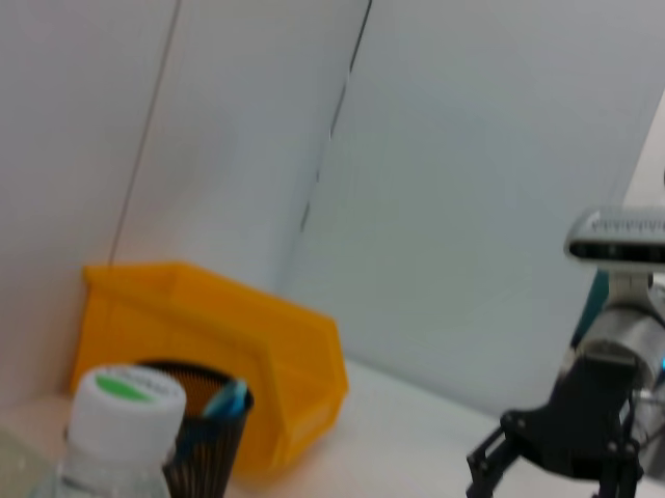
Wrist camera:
Say how far the spot at (547, 370) is from the spot at (422, 183). In inches, please. Roughly is fine.
Answer:
12 inches.
Say how far the spot at (404, 243) is from the spot at (524, 320). In inches, please. Roughly is fine.
Answer:
7 inches.
Say how far the spot at (15, 348) is from the spot at (174, 17). In inches, please. Roughly is fine.
Answer:
12 inches.
The spot at (144, 280) is how far from the camera (inches)? Roughly is fine.
Answer:
24 inches.
the depth at the spot at (547, 370) (inches)? Roughly is fine.
Answer:
33 inches.
How far from the camera would you say the spot at (422, 183) is (inches)? Roughly is fine.
Answer:
35 inches.
Depth of the spot at (174, 17) from the viewer (inches)? Roughly is fine.
Answer:
21 inches.
